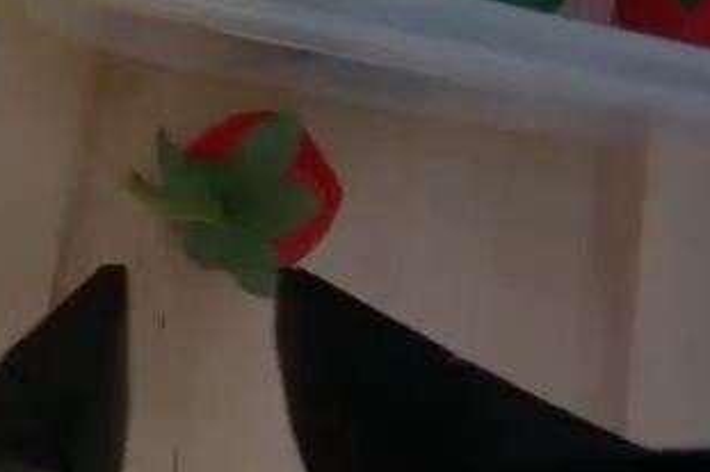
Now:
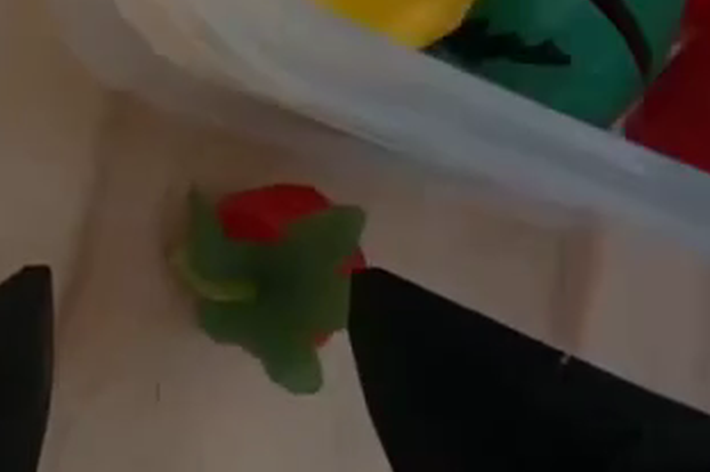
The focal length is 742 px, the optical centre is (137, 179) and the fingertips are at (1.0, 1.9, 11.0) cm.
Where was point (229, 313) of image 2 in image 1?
[208, 239]
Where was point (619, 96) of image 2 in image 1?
out of view
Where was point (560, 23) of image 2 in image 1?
out of view
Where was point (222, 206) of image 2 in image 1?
[194, 142]
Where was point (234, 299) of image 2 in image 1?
[199, 219]
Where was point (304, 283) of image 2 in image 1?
[257, 196]
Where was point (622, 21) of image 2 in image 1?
out of view
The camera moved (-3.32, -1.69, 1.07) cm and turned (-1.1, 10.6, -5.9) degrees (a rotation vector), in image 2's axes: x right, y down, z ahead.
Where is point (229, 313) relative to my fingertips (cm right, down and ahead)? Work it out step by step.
Same point in image 1: (208, 239)
Lens distortion: small
Without the rotation = (208, 239) rotated by (1.1, -10.6, 5.9) degrees = (65, 225)
Shift in x = 65 - 229 = -164 px
Pixels from centre = 65 - 137 = -72 px
Depth = (focal length * move right - pixels from centre * move ahead) / shift = (742 * (-3.32) - (-72) * 1.07) / (-164) = (-2463.44 - (-77.04)) / (-164) = -2386.4 / (-164) = 14.6 cm
Right of the camera = (x - centre x) * depth / focal length = (229 - 137) * 14.6 / 742 = 1.8 cm
Down from the camera = (y - centre y) * depth / focal length = (313 - 179) * 14.6 / 742 = 2.6 cm
From the fingertips = (right, down, depth) - fingertips = (1.8, 2.6, 14.6) - (1.0, 1.9, 11.0) = (0.8, 0.7, 3.6) cm
Is that point where the fingertips would close? no
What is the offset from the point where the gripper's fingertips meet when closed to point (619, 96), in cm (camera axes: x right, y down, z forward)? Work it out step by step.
Same point in image 1: out of view, so can't triangulate
Depth ~ 11.7 cm
Right of the camera = (x - centre x) * depth / focal length = (619 - 137) * 11.7 / 742 = 7.6 cm
Down from the camera = (y - centre y) * depth / focal length = (96 - 179) * 11.7 / 742 = -1.3 cm
From the fingertips = (right, down, depth) - fingertips = (7.6, -1.3, 11.7) - (1.0, 1.9, 11.0) = (6.6, -3.2, 0.7) cm
Is that point where the fingertips would close? no
